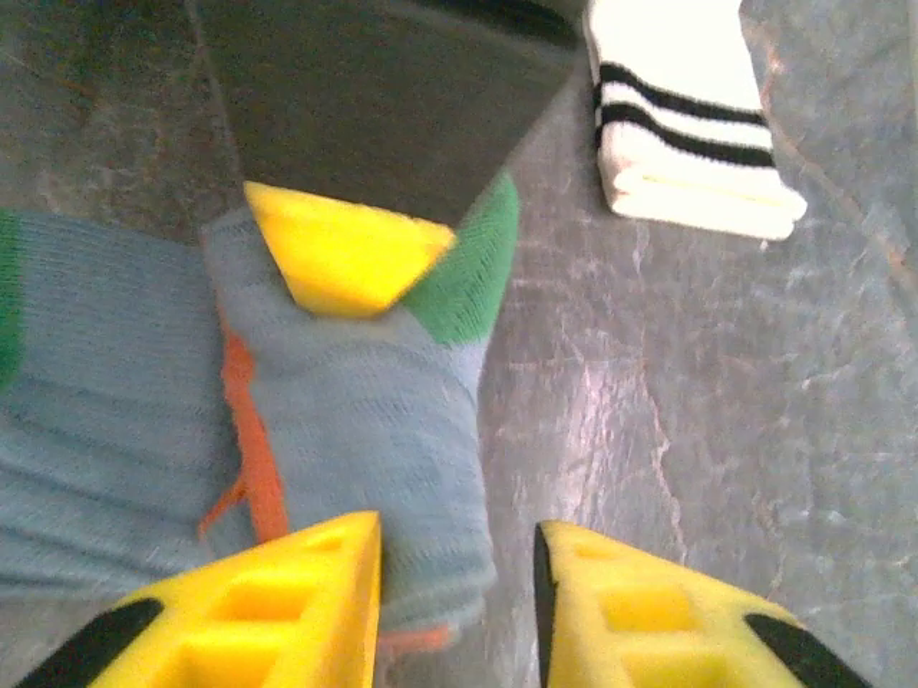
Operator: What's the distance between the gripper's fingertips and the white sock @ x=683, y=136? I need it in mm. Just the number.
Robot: 173
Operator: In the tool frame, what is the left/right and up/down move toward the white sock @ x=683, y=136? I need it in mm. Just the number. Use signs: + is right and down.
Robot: (79, -52)
